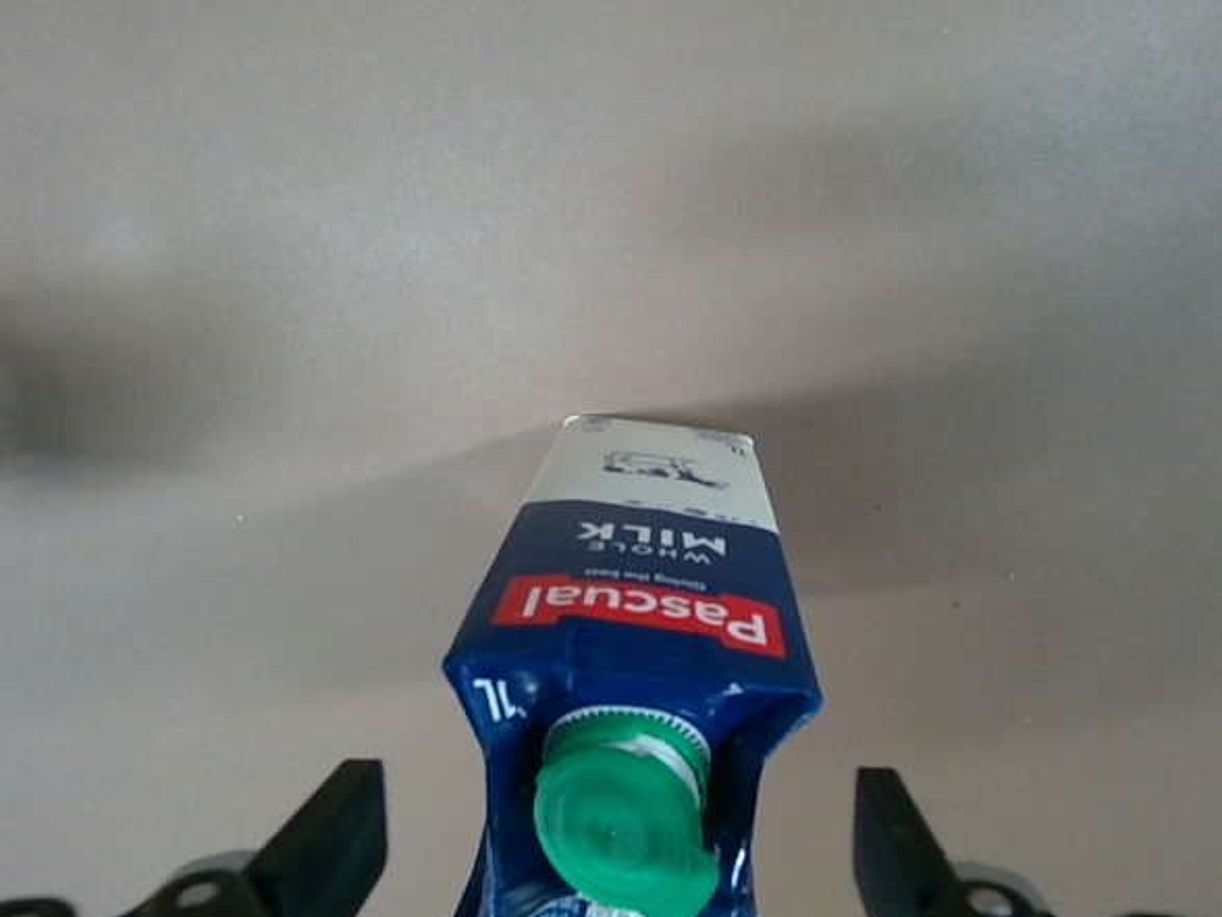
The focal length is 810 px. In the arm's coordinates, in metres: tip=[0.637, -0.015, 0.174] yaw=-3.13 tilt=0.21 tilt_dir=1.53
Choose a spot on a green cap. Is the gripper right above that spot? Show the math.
Green cap: pixel (622, 830)
Where the gripper would land: (621, 812)
Error right in the picture ≈ 0.003 m
Error up in the picture ≈ 0.016 m, after correcting for the viewing angle (in raw pixels, the point is below the landing spot)
Picture right, in the arm's axes = (cos(yaw), sin(yaw)) = (cos(-3.13), sin(-3.13)) = (-1.000, -0.012)
Picture up, in the arm's axes = (-sin(yaw), cos(yaw)) = (0.012, -1.000)
Move = error right × picture right + error up × picture up = 0.003 × (-1.000, -0.012) + 0.016 × (0.012, -1.000) = (-0.003, -0.016) m
Target = tip + move = (0.637, -0.015) + (-0.003, -0.016) = (0.634, -0.031) m
Length of the move = √((-0.003)² + (-0.016)²) = 0.016 m
Lined up (within 0.02 m)? 0.016 < 0.02, so yes
